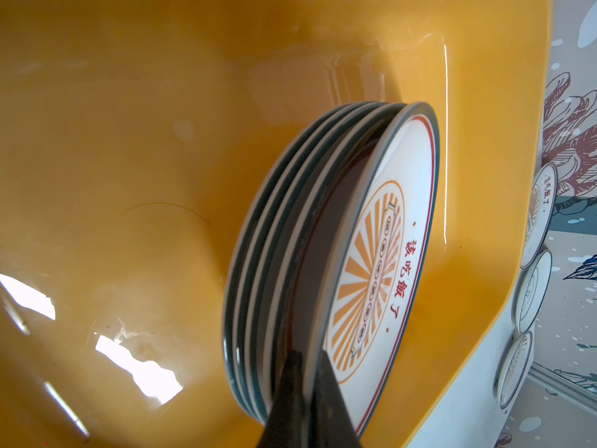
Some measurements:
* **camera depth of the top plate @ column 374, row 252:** 0.15 m.
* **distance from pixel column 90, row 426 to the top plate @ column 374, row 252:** 0.17 m.
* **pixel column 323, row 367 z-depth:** 0.08 m.
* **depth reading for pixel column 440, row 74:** 0.20 m.
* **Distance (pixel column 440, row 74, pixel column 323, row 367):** 0.23 m.
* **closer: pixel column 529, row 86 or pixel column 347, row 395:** Pixel column 347, row 395.
